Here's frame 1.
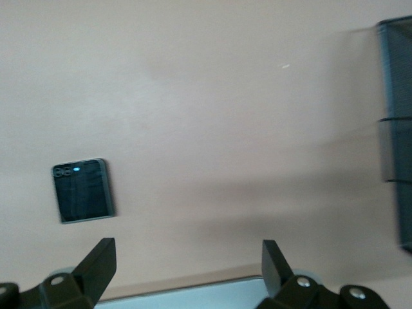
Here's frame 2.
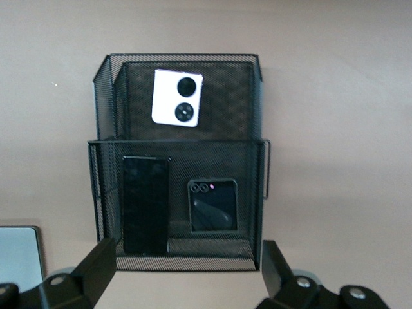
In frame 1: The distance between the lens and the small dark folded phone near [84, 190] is 353 mm.
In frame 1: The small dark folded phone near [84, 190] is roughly 80 mm across.
